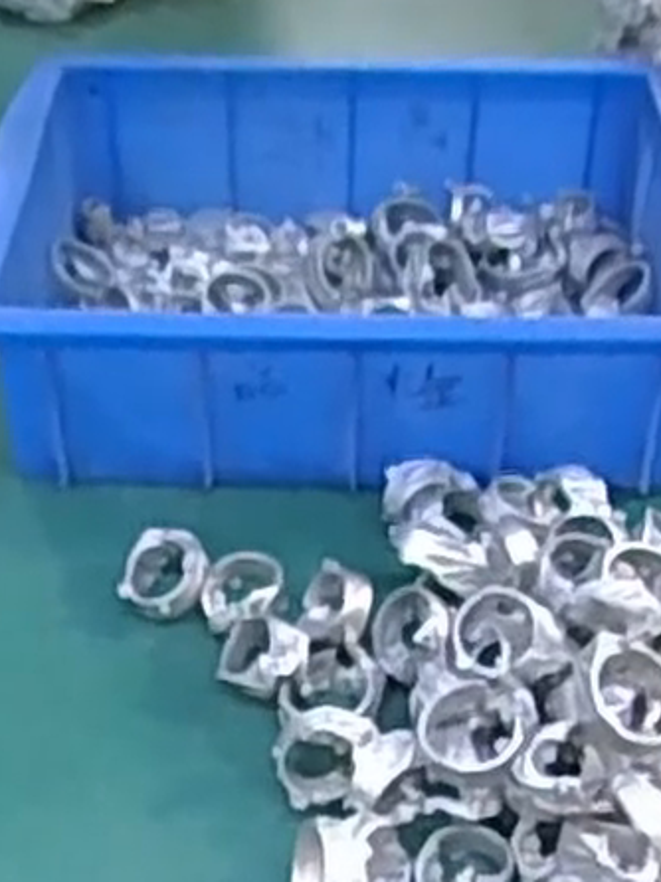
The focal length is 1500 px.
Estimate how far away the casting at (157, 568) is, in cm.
45.2
